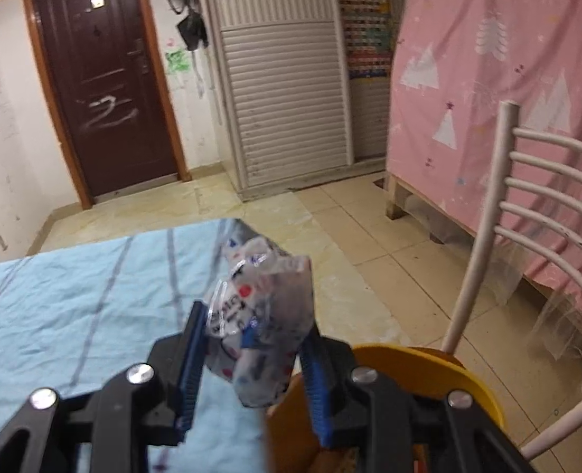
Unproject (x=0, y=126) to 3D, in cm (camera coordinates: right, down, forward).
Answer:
(-188.9, -75.0, 140.9)

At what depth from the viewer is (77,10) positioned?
4.899ft

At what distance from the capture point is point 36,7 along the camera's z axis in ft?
4.286

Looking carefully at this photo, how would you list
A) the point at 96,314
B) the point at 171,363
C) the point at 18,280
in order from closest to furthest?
the point at 171,363
the point at 96,314
the point at 18,280

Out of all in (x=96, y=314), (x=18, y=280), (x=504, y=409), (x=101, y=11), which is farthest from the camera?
(x=101, y=11)

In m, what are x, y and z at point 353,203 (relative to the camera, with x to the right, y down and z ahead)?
(0.362, -0.190, 1.862)

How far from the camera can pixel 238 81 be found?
1.606 m

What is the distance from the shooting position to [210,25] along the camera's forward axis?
1.388 metres

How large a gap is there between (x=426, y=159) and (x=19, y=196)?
94.98 inches

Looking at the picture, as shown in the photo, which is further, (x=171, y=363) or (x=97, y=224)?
(x=97, y=224)

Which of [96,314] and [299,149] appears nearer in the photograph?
[96,314]

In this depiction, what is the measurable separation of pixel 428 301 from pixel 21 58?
2852 millimetres

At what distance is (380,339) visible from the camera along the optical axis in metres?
1.074

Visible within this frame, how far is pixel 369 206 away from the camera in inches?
71.59

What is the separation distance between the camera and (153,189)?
2317 millimetres

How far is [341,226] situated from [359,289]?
1.511 ft

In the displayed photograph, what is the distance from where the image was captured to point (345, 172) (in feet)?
6.917

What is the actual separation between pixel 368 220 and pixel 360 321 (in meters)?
0.686

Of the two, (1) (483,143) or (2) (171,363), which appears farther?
(1) (483,143)

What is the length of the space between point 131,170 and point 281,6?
161.7 cm

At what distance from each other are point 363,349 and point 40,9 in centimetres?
270.0

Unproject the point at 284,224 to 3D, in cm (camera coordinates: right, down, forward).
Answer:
(-3.2, -6.4, 174.2)

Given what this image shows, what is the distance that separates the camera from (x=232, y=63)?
5.055 feet
